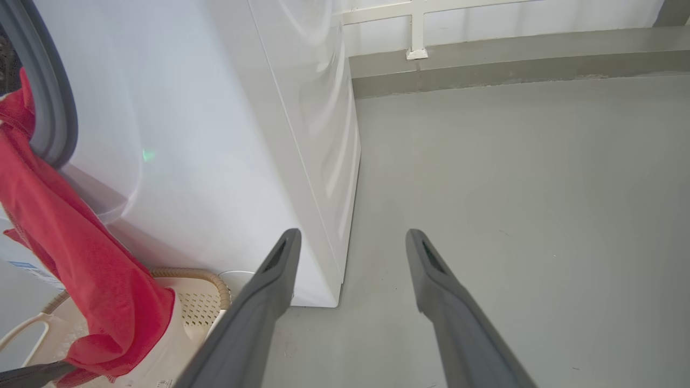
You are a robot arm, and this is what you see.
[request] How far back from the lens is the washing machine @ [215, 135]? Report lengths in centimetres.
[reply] 19.5
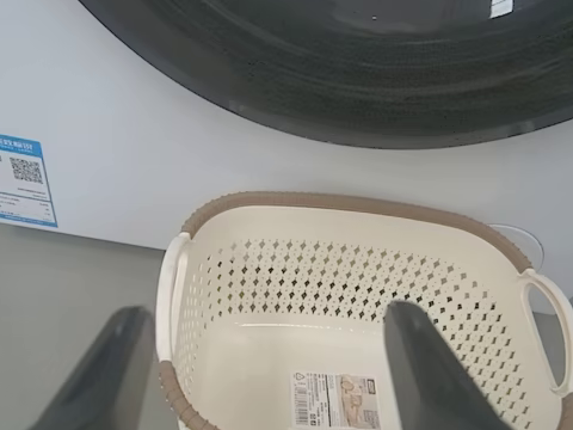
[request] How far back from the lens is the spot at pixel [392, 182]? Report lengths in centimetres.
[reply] 50.0
